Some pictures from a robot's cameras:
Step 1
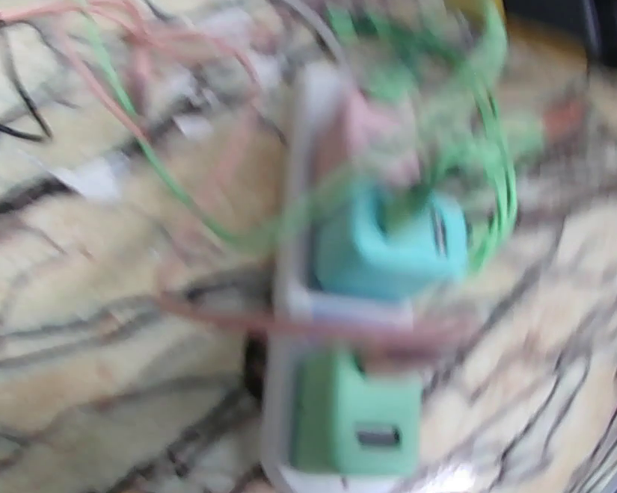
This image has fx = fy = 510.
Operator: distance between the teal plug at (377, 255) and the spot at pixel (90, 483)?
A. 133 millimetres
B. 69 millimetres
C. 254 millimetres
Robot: A
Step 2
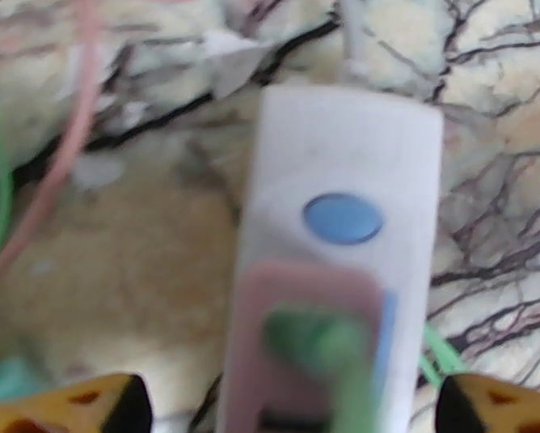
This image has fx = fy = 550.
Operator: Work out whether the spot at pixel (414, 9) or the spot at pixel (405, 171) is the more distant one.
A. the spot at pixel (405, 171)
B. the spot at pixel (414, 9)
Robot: B
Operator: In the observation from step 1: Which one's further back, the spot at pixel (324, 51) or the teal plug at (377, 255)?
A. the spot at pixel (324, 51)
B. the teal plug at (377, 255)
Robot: A
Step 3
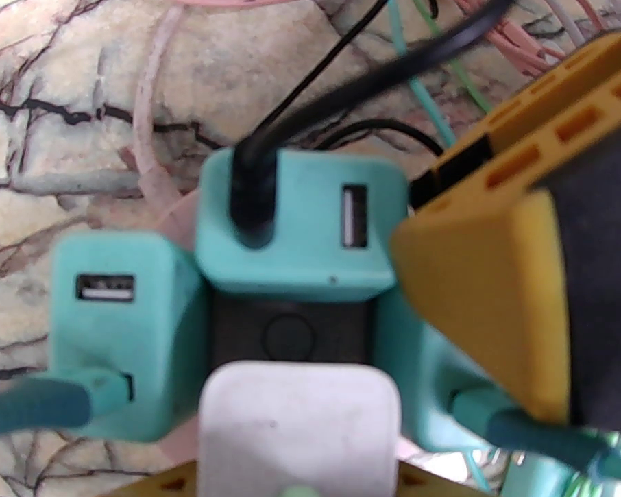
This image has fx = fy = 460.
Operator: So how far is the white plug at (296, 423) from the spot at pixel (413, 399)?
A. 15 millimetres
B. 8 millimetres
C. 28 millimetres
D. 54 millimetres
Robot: C
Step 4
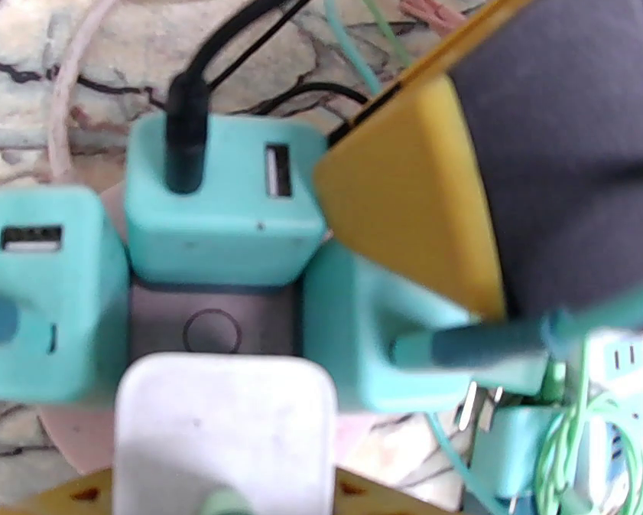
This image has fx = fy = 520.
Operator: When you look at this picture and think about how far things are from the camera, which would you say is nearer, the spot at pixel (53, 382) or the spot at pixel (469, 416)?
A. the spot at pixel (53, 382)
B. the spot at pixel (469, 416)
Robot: A
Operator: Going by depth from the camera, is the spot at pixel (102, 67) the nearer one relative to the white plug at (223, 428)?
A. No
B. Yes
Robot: A
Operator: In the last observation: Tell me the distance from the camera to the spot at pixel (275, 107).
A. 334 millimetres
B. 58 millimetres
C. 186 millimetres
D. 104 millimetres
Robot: C
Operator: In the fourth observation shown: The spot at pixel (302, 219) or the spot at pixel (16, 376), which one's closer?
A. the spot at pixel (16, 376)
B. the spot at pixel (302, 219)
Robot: A
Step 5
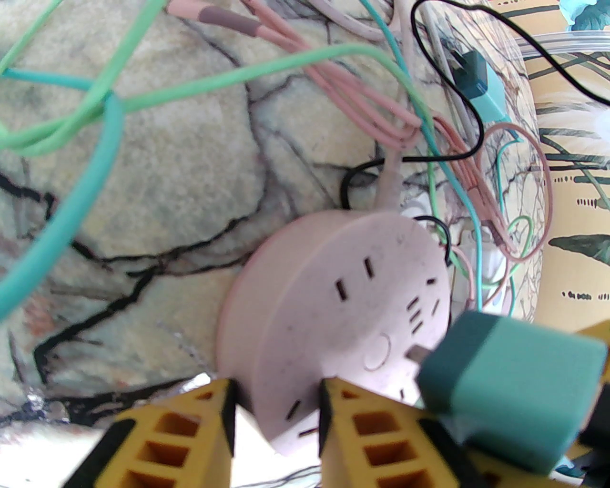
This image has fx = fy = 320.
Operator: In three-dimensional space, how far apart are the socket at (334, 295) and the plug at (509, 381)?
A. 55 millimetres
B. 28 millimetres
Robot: A
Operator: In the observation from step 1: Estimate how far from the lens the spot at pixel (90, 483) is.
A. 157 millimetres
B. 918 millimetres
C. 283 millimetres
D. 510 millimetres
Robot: A
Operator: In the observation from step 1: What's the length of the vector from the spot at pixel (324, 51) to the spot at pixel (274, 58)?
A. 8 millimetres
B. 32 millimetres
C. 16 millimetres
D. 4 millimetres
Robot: B
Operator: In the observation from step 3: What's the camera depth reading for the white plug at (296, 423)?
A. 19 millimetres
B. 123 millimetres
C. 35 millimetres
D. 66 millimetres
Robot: D
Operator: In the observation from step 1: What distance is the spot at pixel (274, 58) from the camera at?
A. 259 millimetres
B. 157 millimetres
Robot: A
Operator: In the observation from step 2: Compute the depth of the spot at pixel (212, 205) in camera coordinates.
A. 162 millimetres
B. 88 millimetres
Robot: A
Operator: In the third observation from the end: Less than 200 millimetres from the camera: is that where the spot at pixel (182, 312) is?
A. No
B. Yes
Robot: B
